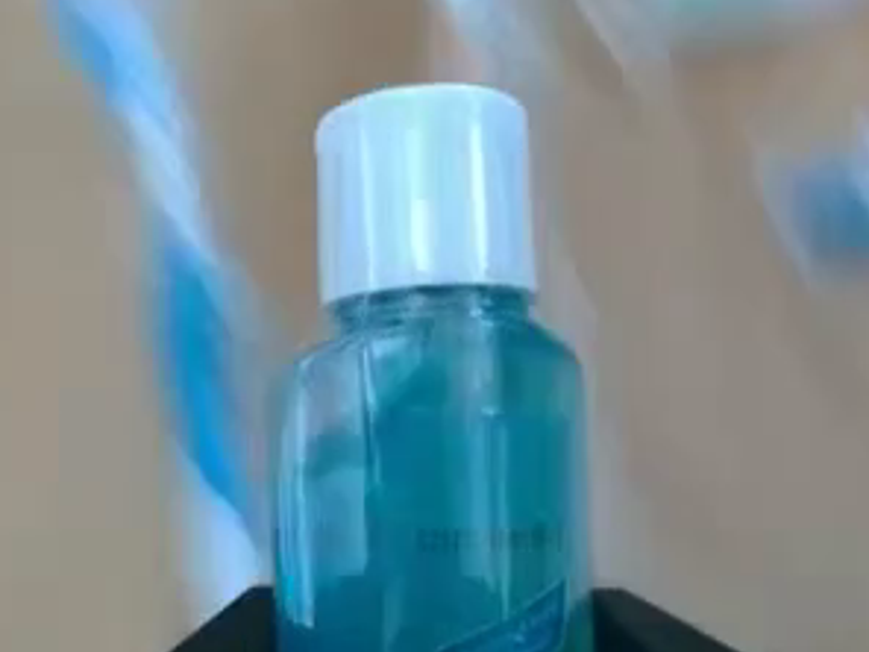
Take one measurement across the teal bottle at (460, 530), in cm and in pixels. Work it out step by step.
True span ≈ 3.0 cm
Edges: (276, 536), (585, 527)
Apparent span = √((585 − 276)² + (536 − 527)²) = 309 px
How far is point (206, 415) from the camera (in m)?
0.172
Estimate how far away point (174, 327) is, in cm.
18.1
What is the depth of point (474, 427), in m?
0.086
